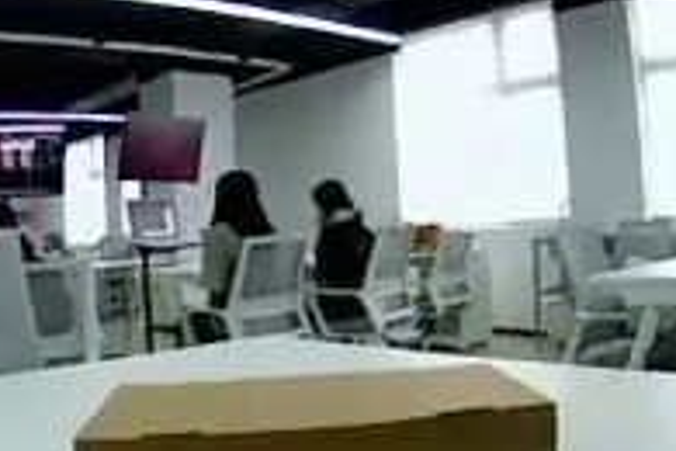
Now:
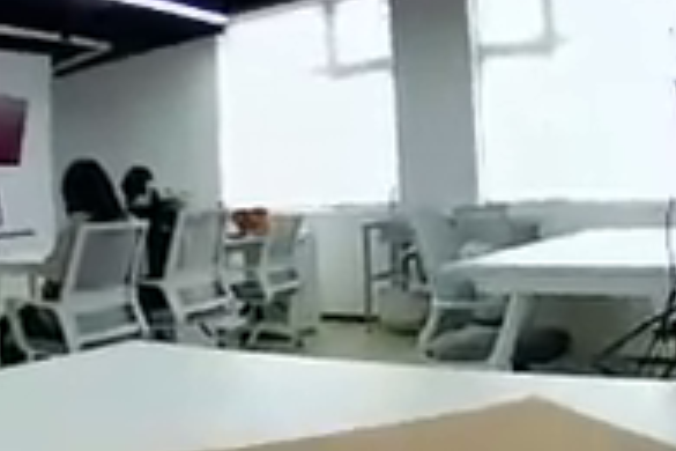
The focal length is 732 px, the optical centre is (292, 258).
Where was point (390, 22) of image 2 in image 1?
[555, 39]
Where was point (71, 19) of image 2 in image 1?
[245, 42]
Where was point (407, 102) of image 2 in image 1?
[575, 118]
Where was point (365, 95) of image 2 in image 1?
[535, 111]
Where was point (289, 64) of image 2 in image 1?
[461, 81]
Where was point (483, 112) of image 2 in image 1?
[648, 127]
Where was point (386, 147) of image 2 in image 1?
[557, 163]
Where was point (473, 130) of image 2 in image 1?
[639, 145]
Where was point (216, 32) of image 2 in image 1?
[390, 52]
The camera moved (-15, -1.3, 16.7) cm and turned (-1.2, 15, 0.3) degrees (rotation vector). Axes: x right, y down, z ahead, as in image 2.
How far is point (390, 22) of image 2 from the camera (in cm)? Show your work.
In image 1: (555, 39)
Lens distortion: too large to triangulate
Estimated depth ≈ 536.5 cm
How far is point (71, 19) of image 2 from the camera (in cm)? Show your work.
In image 1: (245, 42)
Lens distortion: too large to triangulate
Estimated depth ≈ 543.1 cm
